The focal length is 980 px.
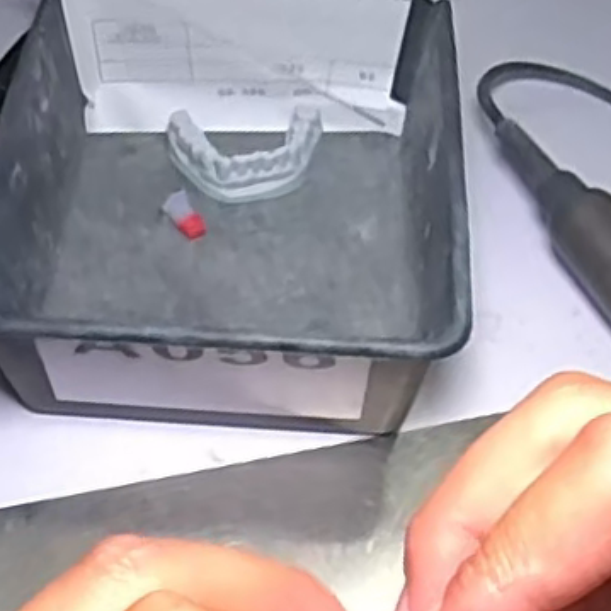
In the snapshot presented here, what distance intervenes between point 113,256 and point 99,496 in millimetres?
105

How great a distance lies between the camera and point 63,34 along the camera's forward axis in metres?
0.388

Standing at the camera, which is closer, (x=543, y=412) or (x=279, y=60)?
(x=543, y=412)

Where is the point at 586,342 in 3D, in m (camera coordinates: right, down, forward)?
(0.100, 0.014, 0.361)

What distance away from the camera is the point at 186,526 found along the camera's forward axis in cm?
30.7

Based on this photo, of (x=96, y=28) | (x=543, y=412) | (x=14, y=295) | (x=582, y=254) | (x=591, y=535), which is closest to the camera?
(x=591, y=535)

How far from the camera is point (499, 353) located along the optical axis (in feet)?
1.163

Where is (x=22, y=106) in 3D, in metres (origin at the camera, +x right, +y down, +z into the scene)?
(-0.100, -0.070, 0.346)

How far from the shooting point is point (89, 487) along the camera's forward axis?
0.314 m

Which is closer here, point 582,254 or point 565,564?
point 565,564

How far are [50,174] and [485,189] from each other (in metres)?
0.173

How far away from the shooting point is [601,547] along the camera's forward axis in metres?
0.158

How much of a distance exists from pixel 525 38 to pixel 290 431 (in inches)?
9.67

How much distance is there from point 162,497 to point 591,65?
0.285 meters

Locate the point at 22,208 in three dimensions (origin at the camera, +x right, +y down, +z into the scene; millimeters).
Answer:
(-98, -34, 337)

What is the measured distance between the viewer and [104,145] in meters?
0.415

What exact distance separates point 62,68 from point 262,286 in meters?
0.120

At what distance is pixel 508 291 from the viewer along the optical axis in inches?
14.72

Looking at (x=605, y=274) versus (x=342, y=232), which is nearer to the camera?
(x=605, y=274)

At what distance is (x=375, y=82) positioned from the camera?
412 mm

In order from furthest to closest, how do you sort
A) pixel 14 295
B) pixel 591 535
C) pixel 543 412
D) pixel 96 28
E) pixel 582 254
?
1. pixel 96 28
2. pixel 582 254
3. pixel 14 295
4. pixel 543 412
5. pixel 591 535

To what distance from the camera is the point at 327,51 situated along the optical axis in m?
0.406

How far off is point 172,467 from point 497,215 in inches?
6.62
